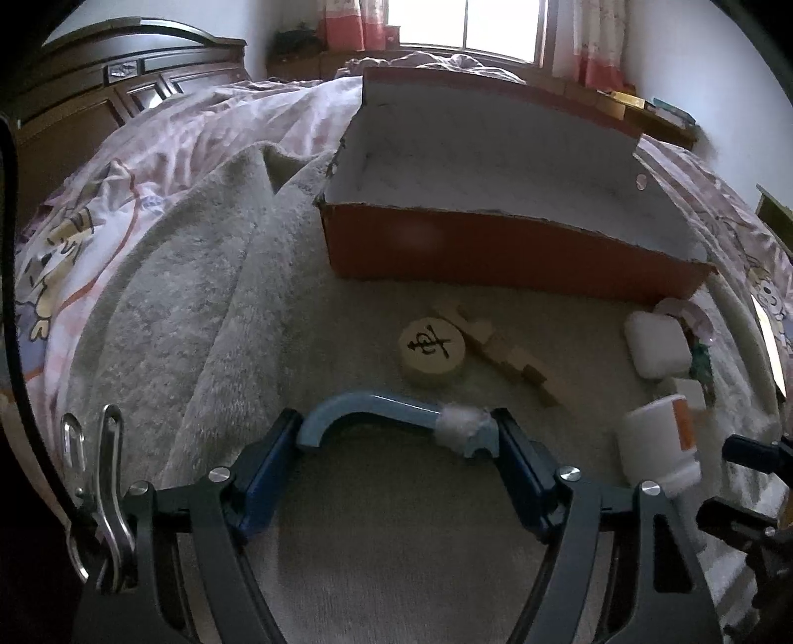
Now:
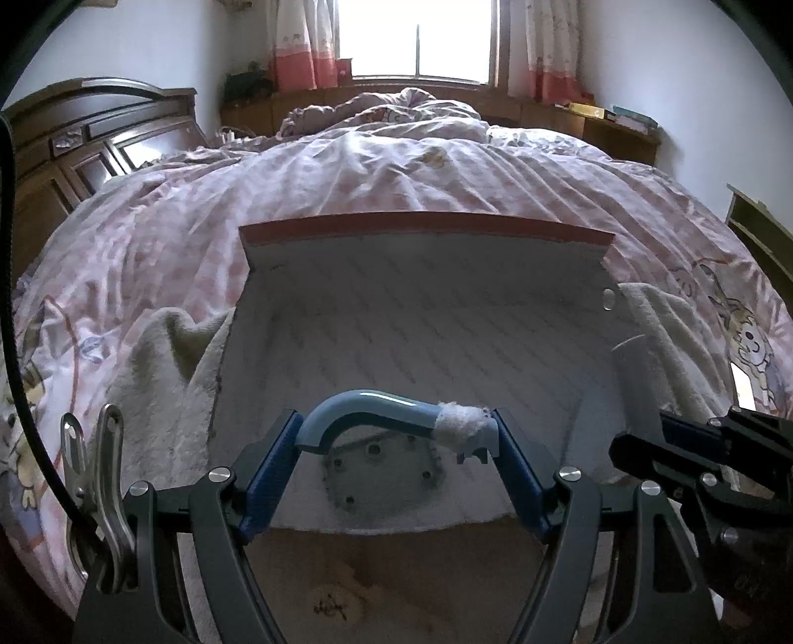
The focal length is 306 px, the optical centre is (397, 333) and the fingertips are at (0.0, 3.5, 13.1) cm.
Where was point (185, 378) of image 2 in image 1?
[276, 187]
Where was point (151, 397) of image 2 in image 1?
[242, 189]
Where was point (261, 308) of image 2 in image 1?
[361, 142]
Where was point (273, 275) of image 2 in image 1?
[378, 112]
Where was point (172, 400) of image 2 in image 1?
[264, 194]
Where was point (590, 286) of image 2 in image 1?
[628, 176]
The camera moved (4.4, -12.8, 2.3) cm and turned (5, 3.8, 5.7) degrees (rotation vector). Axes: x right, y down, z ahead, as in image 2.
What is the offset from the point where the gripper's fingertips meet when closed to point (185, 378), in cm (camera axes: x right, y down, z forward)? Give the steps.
Match in image 1: (276, 187)
Lens distortion: too large to triangulate
Depth ≈ 20.4 cm
Right of the camera ≈ -17.3 cm
Down from the camera ≈ 3.7 cm
From the fingertips = (right, down, depth) - fingertips = (-17.3, 3.7, 20.4) - (0.0, 3.5, 13.1) = (-17.3, 0.2, 7.3) cm
Would the fingertips close on that exact spot? no
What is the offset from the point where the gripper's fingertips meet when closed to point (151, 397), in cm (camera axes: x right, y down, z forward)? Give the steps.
Match in image 1: (242, 189)
Lens distortion: too large to triangulate
Depth ≈ 17.2 cm
Right of the camera ≈ -18.5 cm
Down from the camera ≈ 4.9 cm
From the fingertips = (right, down, depth) - fingertips = (-18.5, 4.9, 17.2) - (0.0, 3.5, 13.1) = (-18.5, 1.4, 4.1) cm
Would the fingertips close on that exact spot? no
